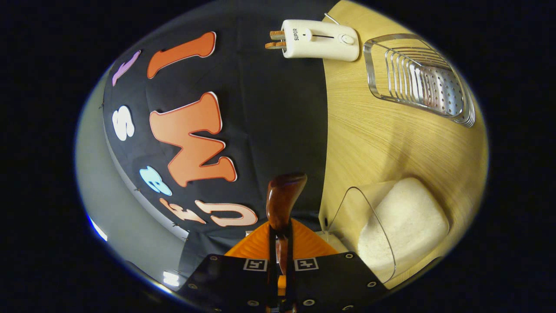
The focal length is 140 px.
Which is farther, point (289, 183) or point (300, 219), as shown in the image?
point (300, 219)

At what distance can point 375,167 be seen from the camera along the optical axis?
276 millimetres

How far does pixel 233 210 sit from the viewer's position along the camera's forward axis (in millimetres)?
634

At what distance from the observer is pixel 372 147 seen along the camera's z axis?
0.279 meters

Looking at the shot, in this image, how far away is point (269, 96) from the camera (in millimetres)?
416

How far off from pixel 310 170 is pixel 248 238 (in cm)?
51.0

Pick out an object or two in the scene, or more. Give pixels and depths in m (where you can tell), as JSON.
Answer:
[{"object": "white toaster", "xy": [319, 39]}, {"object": "wooden table", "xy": [369, 143], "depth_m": 0.290}, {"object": "wooden spoon", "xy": [282, 200], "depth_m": 0.099}, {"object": "wire chopstick holder", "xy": [419, 78]}]

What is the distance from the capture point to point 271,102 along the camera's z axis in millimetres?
426

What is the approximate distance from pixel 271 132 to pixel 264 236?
41.4 cm

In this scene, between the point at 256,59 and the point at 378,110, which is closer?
the point at 378,110

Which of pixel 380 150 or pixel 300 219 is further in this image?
pixel 300 219

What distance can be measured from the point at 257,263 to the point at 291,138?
1.530 ft

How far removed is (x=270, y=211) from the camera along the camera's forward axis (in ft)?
0.342

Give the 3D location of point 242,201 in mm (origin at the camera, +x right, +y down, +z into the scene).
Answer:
(-171, 213, 603)

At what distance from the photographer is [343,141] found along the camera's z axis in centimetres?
42.0

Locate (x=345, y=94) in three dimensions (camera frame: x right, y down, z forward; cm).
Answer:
(19.6, -22.1, 34.1)

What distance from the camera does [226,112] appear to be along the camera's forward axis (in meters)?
0.417

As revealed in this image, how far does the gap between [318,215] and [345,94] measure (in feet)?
2.441
